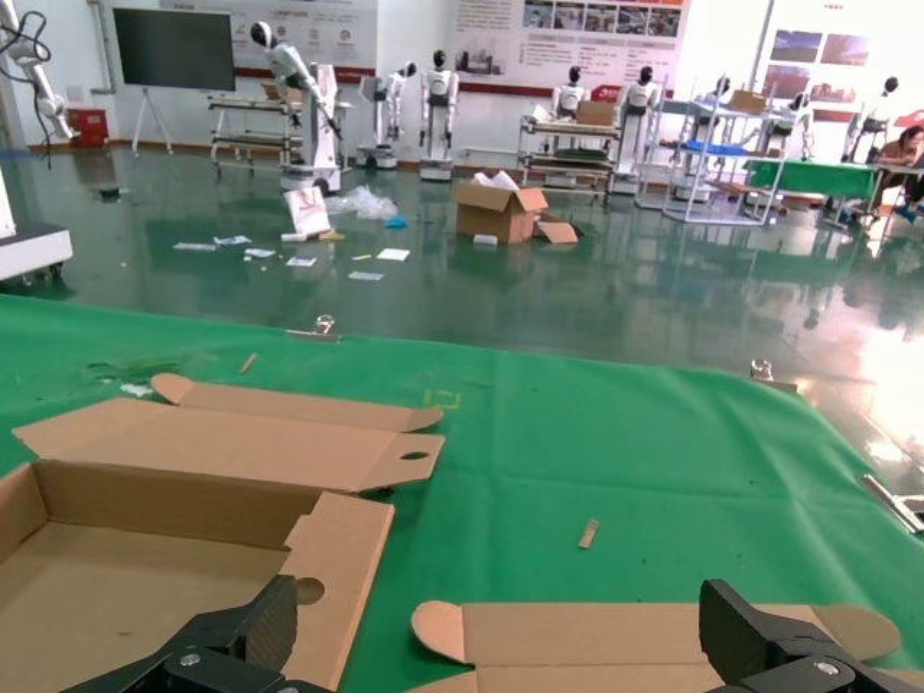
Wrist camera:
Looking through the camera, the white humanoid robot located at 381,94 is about 5671 millimetres away.
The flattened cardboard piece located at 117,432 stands 46 millimetres high.
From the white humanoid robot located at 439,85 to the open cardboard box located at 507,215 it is 2321 millimetres.
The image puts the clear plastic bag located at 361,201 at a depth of 4716 millimetres.
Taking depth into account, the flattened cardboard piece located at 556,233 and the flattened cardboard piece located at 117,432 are 4023 millimetres apart.
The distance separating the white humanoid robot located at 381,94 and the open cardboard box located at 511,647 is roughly 6062 millimetres.
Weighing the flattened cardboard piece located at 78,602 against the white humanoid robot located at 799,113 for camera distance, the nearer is the flattened cardboard piece.
